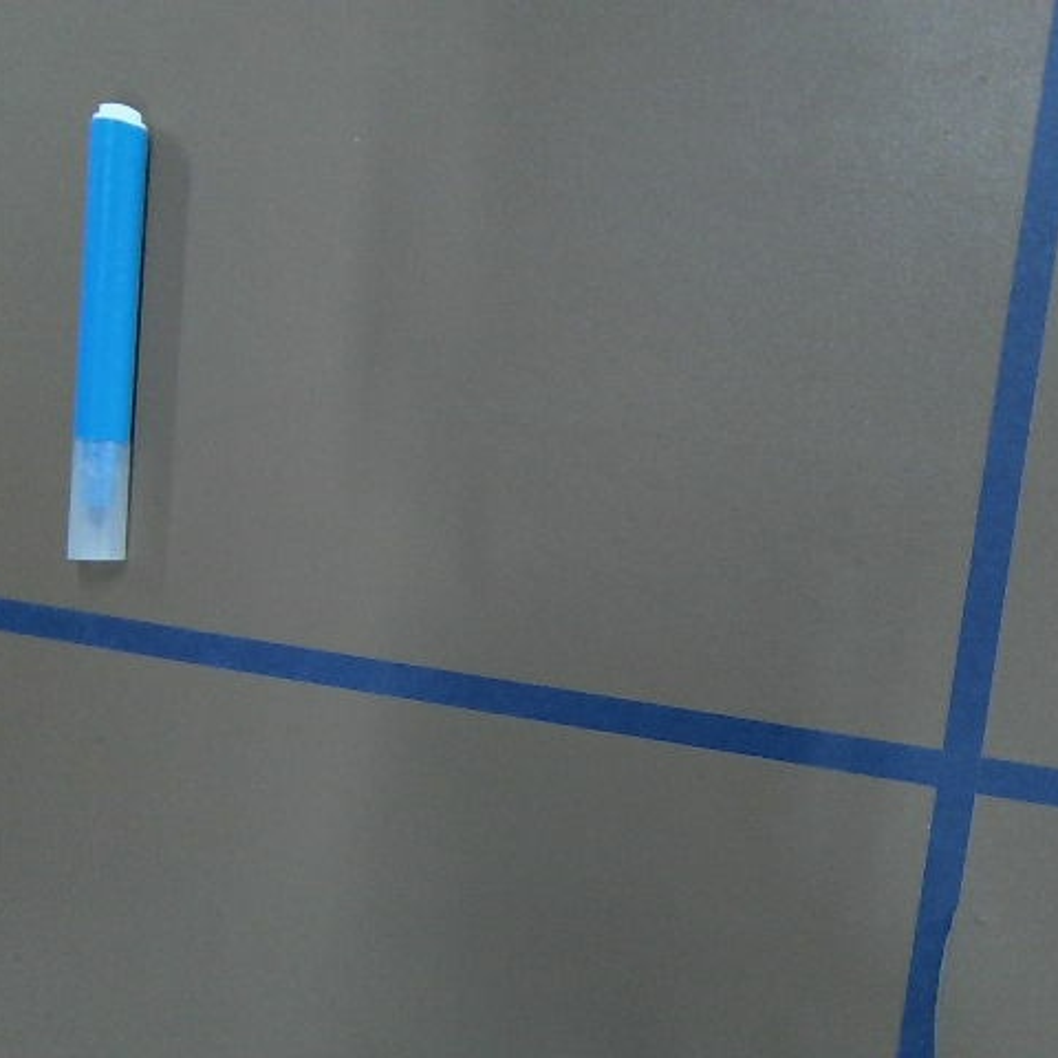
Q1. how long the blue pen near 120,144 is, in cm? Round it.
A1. 13 cm.

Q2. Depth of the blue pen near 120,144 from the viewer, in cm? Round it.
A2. 30 cm.

